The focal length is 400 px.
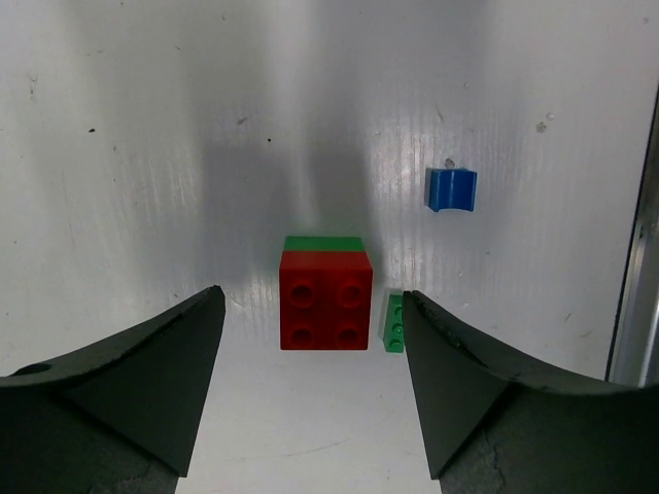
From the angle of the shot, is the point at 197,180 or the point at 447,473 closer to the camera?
the point at 447,473

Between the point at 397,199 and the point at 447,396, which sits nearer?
the point at 447,396

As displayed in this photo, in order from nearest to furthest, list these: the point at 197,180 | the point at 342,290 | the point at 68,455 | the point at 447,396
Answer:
the point at 68,455 → the point at 447,396 → the point at 342,290 → the point at 197,180

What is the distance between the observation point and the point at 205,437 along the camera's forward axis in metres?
0.20

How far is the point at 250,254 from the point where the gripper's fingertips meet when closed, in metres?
0.04

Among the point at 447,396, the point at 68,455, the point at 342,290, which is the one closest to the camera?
the point at 68,455

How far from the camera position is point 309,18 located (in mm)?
144

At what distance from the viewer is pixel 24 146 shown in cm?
15.4

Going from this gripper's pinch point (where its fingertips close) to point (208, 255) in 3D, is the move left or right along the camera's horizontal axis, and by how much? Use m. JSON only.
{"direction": "left", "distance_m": 0.045}

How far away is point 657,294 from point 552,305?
0.05 metres

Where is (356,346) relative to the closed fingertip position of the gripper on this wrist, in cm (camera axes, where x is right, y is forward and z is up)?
(1.6, -0.8, -1.6)

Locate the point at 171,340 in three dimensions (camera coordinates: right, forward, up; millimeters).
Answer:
(-39, 101, -23)

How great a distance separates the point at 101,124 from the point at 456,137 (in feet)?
0.45

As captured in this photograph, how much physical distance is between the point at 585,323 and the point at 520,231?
6.0 centimetres

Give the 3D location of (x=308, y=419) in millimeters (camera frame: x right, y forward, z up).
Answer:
(-10, 200, -85)

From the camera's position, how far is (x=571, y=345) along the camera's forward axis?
0.19 meters

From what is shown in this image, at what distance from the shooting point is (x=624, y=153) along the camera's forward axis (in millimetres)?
165

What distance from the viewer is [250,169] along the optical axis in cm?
16.1

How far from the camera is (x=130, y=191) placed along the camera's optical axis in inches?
6.36

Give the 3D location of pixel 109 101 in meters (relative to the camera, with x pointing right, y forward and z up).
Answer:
(-0.082, 0.150, 0.056)

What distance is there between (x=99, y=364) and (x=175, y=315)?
35 mm

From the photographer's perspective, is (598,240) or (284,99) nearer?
(284,99)

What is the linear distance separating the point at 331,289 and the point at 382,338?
6.3 centimetres

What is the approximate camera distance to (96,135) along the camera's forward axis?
154mm

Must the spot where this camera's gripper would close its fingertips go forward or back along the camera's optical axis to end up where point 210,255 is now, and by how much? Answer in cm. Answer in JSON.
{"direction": "forward", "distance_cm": 2.2}

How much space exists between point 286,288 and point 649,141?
15.9 cm

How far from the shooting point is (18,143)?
0.505 feet
